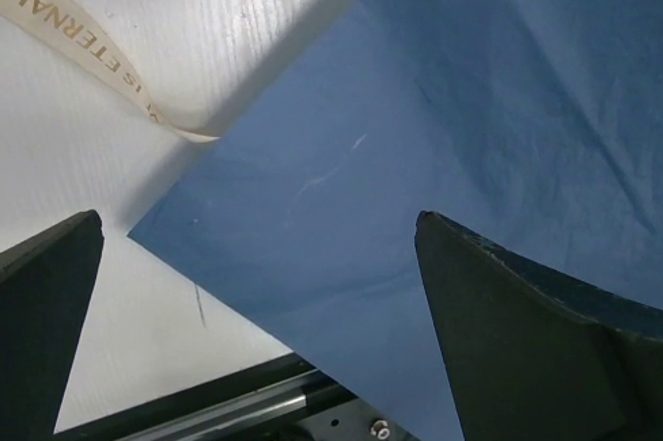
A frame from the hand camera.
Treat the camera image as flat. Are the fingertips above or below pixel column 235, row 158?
below
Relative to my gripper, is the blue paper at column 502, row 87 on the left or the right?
right
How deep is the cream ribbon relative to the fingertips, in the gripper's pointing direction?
14.0 cm
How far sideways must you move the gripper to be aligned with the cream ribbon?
11.0 cm to the left
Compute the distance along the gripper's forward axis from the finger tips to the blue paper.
18.5 cm
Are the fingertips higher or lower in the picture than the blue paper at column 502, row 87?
lower
